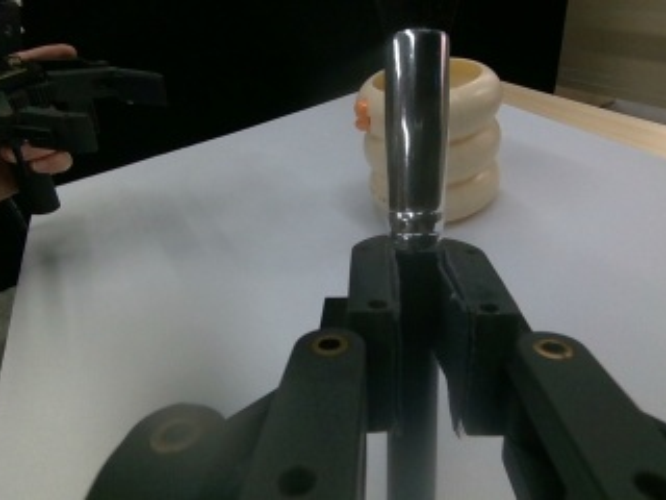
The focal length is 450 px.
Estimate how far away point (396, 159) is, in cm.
8.2
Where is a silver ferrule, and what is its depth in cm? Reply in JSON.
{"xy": [415, 71], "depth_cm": 7.8}
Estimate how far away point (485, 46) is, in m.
1.121
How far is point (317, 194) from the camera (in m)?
0.407
